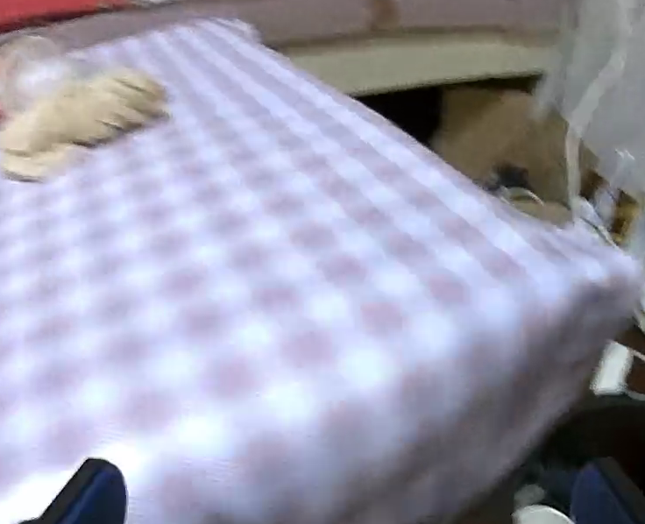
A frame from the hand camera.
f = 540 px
Guess how far the soft pink-and-white checked cloth at (151,345) is from the lens.
18.7 cm
What distance is there between the point at (81,20) and the soft pink-and-white checked cloth at (151,345)?
53.8 cm
Which lies at the greater depth: the point at (81,20) or the point at (303,318)?
the point at (81,20)
I wonder if the point at (341,351) is further away from the camera than the point at (31,13).
no
Roughly how much farther back than the point at (372,463) is the point at (184,95)?
18.7 cm
